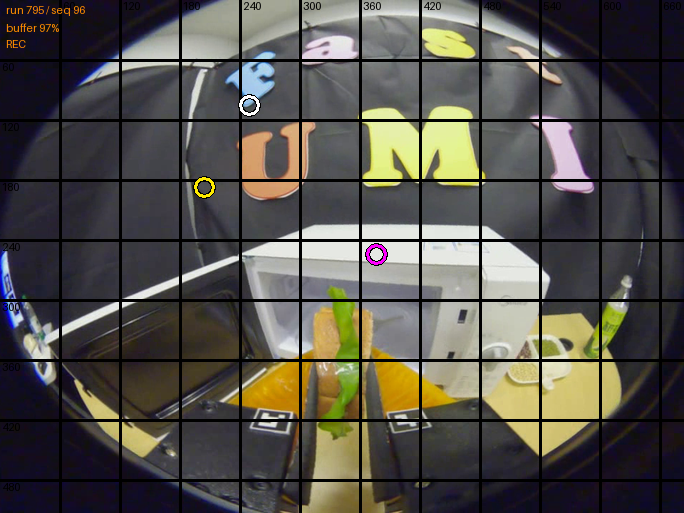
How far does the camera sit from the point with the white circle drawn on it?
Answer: 23.4 inches.
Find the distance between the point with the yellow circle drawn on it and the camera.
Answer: 28.7 inches.
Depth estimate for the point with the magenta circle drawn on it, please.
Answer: 11.7 inches.
